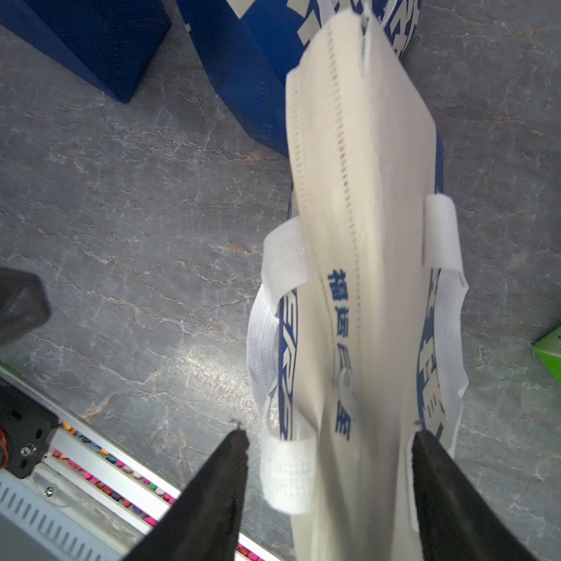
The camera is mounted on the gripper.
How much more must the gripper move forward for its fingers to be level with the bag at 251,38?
approx. 6.0 in
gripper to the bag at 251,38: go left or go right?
left
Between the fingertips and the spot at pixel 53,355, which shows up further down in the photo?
the fingertips
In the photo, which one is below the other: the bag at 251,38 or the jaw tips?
the jaw tips
